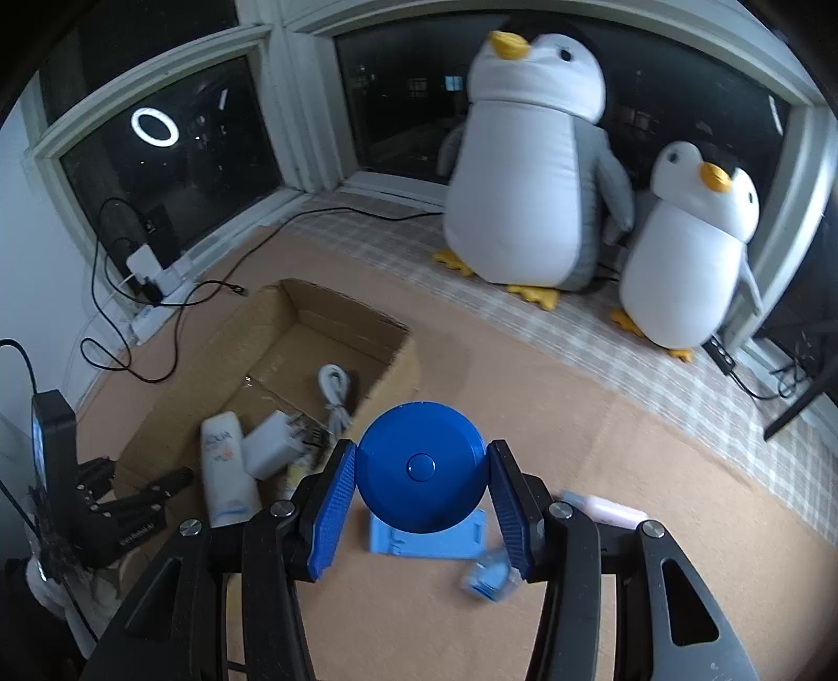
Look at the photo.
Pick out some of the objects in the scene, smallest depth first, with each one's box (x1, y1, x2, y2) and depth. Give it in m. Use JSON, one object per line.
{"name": "clear blue plastic item", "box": [462, 546, 522, 602], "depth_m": 0.173}
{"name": "white bottle", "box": [559, 490, 648, 530], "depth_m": 0.182}
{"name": "white bottle", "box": [201, 411, 261, 528], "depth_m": 0.194}
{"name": "white power adapter", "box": [242, 410, 306, 480], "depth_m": 0.219}
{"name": "penguin plush toy", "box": [434, 31, 634, 310], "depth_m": 0.224}
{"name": "white coiled cable", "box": [318, 364, 350, 446], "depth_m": 0.257}
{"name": "cardboard box", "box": [114, 279, 419, 532], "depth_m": 0.304}

